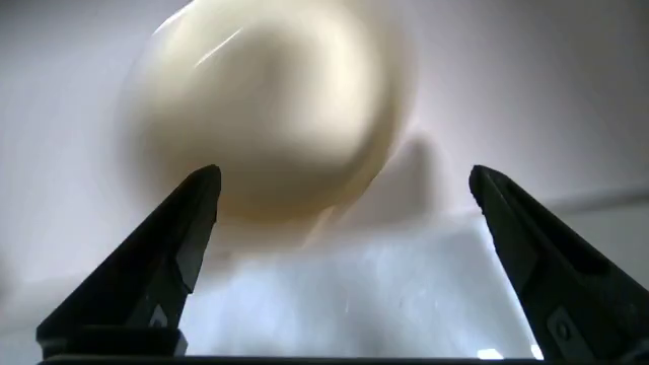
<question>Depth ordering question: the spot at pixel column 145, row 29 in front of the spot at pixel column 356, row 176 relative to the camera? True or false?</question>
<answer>False</answer>
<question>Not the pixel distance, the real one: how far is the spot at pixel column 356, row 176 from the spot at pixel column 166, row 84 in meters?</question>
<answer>~0.152 metres</answer>
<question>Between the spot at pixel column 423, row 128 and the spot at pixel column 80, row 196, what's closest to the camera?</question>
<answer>The spot at pixel column 423, row 128</answer>
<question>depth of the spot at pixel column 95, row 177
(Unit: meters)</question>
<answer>~0.238 metres</answer>
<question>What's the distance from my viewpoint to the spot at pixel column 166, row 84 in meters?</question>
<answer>~0.237 metres</answer>
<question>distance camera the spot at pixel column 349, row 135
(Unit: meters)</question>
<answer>~0.208 metres</answer>
